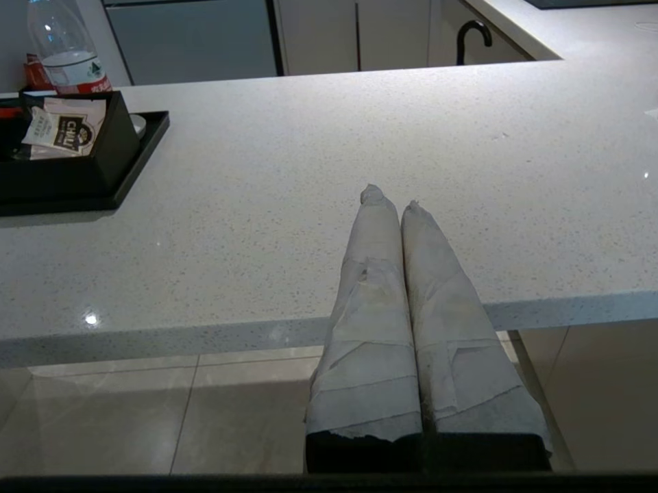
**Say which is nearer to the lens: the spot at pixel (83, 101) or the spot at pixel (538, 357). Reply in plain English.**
Pretty sure it's the spot at pixel (83, 101).

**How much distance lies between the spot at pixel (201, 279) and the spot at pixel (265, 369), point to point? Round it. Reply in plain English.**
The distance is about 107cm.

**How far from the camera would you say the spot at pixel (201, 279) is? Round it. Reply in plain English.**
Roughly 41cm.

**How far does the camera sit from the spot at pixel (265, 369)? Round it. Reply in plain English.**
Somewhere near 141cm.

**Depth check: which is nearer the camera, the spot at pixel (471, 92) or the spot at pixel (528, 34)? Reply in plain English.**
Going with the spot at pixel (471, 92).

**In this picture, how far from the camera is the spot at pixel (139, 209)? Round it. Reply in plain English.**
About 50cm.

